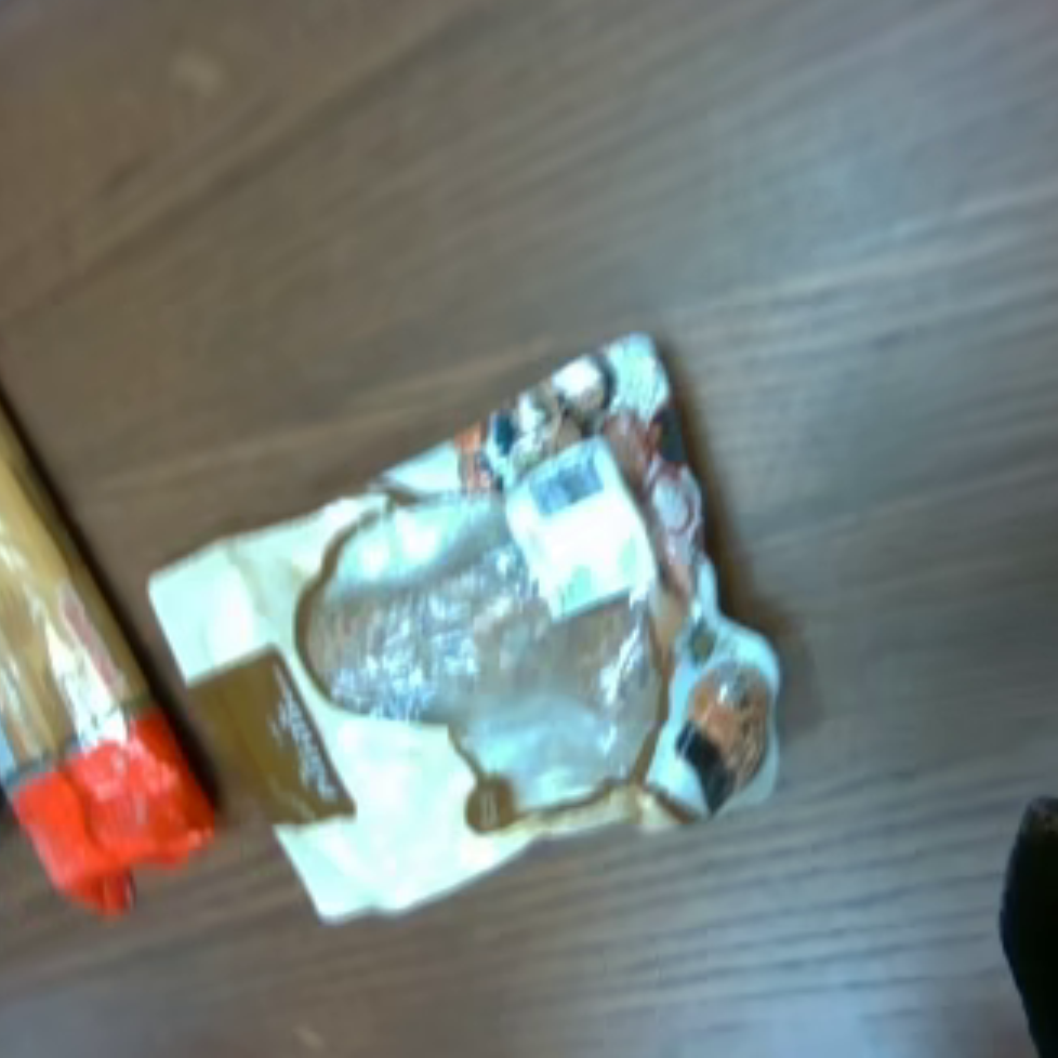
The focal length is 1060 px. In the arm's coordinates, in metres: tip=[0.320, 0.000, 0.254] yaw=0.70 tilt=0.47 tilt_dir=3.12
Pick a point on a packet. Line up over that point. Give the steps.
Packet: pixel (481, 686)
Going straight down, the gripper lands at: (787, 487)
Gap right in the picture ≈ -0.095 m
Gap up in the picture ≈ -0.071 m
Picture right, in the arm's axes = (cos(yaw), sin(yaw)) = (cos(0.70), sin(0.70)) = (0.765, 0.644)
Picture up, in the arm's axes = (-sin(yaw), cos(yaw)) = (-0.644, 0.765)
Move = gap right × picture right + gap up × picture up = -0.095 × (0.765, 0.644) + (-0.071) × (-0.644, 0.765) = (-0.027, -0.115) m
Goal = tip + move = (0.320, 0.000) + (-0.027, -0.115) = (0.293, -0.115) m
Distance to move = √((-0.027)² + (-0.115)²) = 0.118 m
Lined up already (within 0.02 m)? 0.118 ≥ 0.02, so no
